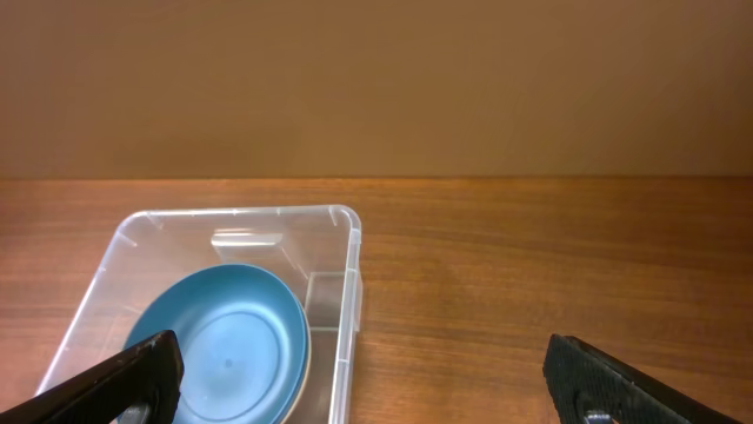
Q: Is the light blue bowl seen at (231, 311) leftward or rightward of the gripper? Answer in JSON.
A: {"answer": "left"}
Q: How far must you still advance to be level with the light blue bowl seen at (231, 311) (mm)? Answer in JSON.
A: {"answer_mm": 284}
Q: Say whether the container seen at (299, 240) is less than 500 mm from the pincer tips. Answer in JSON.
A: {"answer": true}
